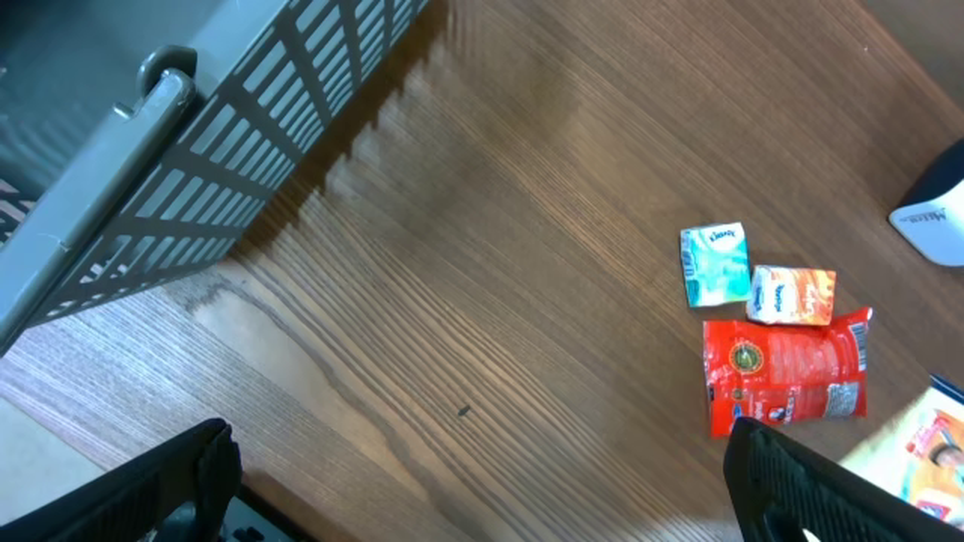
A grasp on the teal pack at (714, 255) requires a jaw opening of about 2.3 inches.
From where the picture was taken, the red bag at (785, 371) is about 17.6 inches away.
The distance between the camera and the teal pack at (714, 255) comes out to 17.3 inches.
